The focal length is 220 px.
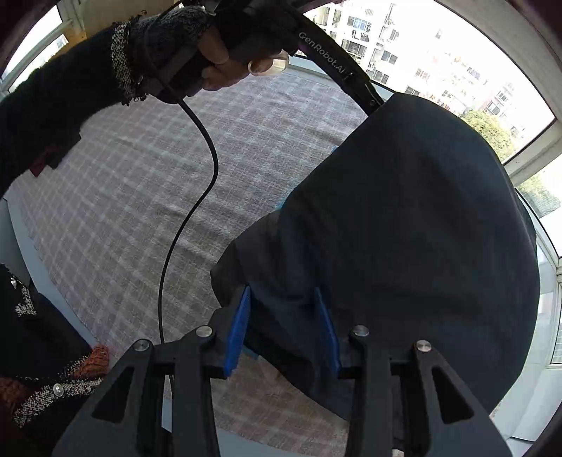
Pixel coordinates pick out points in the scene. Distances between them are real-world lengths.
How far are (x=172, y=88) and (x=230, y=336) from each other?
0.521 feet

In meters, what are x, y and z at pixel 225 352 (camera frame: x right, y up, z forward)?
(-0.020, -0.043, 0.068)

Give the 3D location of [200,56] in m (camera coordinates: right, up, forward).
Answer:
(-0.053, 0.115, 0.100)

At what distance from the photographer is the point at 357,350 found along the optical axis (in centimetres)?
6.9

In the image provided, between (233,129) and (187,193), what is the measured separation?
0.155 meters

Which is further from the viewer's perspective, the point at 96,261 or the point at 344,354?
the point at 96,261

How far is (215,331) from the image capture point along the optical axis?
0.076m

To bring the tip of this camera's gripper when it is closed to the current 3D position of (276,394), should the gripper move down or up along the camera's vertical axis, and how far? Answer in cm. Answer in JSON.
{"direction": "down", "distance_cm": 17.1}

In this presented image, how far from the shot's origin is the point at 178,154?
0.360 meters

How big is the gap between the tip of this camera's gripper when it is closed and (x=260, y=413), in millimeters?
219

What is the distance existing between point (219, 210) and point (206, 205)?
25 mm

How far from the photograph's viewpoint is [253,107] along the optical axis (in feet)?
1.323

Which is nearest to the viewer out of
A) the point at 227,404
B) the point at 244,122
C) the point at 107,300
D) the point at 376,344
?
the point at 376,344

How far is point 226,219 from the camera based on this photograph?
33.2 cm

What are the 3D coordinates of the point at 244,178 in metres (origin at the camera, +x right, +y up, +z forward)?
(-0.062, 0.089, 0.353)

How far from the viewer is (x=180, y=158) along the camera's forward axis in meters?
0.358

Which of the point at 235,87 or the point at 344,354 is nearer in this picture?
the point at 344,354

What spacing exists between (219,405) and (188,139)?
1.487 feet

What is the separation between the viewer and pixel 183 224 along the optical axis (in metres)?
0.322

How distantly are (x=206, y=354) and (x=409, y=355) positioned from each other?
0.250 feet

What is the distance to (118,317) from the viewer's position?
27.0 cm

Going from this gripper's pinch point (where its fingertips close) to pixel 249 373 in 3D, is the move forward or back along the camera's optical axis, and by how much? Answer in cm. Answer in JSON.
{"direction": "forward", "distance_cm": 10.5}

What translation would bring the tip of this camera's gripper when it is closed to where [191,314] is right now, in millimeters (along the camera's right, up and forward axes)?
(-136, -87, 159)

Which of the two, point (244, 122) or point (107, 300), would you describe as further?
point (244, 122)

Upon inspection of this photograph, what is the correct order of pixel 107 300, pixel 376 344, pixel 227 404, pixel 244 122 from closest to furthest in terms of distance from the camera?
pixel 376 344 → pixel 227 404 → pixel 107 300 → pixel 244 122

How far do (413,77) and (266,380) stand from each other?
65.1cm

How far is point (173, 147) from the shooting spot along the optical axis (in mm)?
364
